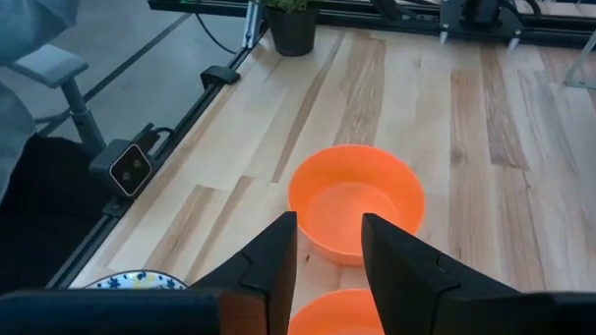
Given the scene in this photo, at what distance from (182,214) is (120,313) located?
0.31 metres

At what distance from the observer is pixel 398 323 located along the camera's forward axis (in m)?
0.07

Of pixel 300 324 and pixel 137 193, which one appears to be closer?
pixel 300 324

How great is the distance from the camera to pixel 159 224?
323 millimetres

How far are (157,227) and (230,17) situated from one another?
0.51 metres

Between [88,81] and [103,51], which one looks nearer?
[88,81]

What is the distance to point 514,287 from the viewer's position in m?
0.26

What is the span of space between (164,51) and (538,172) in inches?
91.15

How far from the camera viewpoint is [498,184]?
1.098 ft

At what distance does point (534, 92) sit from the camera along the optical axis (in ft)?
1.43

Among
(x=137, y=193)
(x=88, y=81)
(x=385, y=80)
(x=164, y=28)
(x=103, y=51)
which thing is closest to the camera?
(x=137, y=193)

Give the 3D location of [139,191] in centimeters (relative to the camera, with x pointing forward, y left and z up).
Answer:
(34.5, 17.2, -2.6)

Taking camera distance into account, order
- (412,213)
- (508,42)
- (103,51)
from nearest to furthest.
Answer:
(412,213)
(508,42)
(103,51)

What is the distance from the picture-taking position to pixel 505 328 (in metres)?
0.04

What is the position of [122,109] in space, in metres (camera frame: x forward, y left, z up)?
(1.757, 0.968, 0.319)

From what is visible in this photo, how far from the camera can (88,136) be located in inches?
39.41

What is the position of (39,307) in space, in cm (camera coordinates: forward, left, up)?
(3.5, 2.9, -1.6)

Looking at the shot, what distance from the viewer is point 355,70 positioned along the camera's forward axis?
492 millimetres

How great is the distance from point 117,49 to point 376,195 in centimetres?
243.8

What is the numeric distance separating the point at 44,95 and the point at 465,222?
2.28m

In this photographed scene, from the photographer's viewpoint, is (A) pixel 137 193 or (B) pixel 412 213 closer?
(B) pixel 412 213

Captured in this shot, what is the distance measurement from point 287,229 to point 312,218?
0.23 metres

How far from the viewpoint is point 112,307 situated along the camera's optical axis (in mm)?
35
